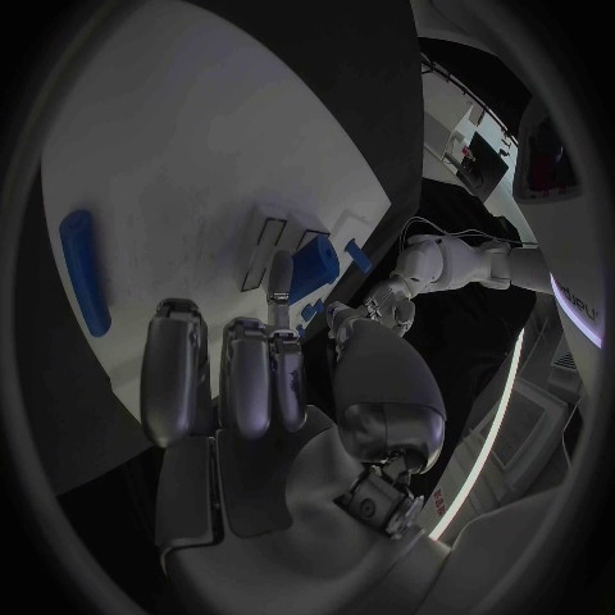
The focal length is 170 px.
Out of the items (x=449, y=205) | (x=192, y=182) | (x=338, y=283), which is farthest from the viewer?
(x=449, y=205)

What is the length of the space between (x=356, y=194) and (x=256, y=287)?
0.429ft

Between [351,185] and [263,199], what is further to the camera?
[351,185]

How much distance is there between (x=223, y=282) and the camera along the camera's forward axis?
116 millimetres

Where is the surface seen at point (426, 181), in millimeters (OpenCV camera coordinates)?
(894, -731, 937)

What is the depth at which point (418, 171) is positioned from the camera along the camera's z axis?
261 mm

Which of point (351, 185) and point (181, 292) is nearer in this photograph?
point (181, 292)

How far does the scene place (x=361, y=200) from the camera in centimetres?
18.4

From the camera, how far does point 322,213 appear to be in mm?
147

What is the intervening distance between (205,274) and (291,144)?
0.08m

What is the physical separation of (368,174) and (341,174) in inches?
2.00

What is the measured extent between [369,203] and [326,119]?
143 millimetres

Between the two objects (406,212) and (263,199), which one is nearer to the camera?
(263,199)

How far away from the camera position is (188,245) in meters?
0.08

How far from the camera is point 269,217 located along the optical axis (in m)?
0.10

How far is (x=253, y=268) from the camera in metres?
0.12

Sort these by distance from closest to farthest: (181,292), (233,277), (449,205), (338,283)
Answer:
(181,292) < (233,277) < (338,283) < (449,205)

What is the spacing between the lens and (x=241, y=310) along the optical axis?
0.16 meters

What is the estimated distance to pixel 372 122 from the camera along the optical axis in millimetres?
105

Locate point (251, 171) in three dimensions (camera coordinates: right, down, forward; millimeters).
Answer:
(-26, -56, 77)

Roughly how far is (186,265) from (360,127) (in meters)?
0.15

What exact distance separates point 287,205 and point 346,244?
0.14 meters

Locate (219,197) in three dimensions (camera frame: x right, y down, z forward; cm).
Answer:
(-4.2, -4.4, 7.4)
